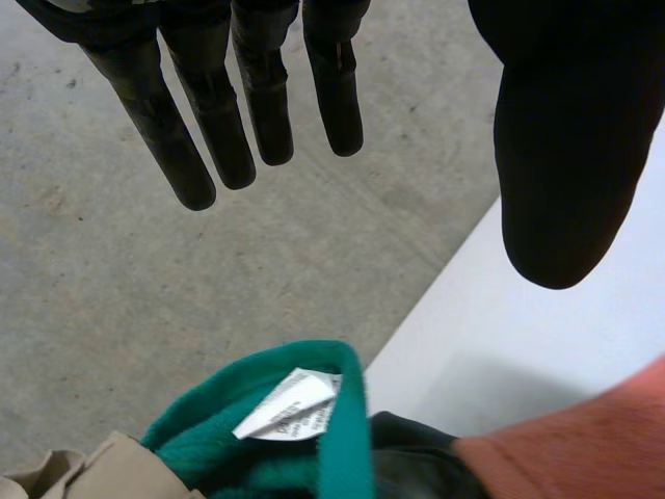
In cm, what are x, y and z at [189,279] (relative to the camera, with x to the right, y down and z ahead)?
(-17.0, 3.1, 48.2)

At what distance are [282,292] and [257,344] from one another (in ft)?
0.226

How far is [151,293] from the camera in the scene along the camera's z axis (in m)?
0.474

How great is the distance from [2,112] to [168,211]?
0.696 feet

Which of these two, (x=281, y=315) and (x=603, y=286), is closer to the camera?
(x=603, y=286)

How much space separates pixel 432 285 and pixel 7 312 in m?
0.497

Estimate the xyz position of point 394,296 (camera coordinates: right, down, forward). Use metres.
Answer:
(0.078, 0.056, 0.525)

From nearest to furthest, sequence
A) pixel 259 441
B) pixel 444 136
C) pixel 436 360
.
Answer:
pixel 259 441 < pixel 436 360 < pixel 444 136

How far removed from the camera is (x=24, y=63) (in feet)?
1.533

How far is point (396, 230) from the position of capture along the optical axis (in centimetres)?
53.2

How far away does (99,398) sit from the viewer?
456 mm

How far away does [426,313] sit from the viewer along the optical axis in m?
0.475

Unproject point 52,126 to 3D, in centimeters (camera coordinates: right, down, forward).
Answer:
(-32.5, -14.7, 46.7)

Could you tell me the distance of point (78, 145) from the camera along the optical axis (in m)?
0.471

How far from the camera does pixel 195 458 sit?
17.2cm

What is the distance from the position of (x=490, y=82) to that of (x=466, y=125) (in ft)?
0.251

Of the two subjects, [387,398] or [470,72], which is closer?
[387,398]

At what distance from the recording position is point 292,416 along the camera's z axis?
181mm

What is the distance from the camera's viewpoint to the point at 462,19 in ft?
1.879

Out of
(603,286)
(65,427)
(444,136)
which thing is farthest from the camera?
(444,136)

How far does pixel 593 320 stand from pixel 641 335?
35mm

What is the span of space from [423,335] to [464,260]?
0.115m

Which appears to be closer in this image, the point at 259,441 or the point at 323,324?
the point at 259,441
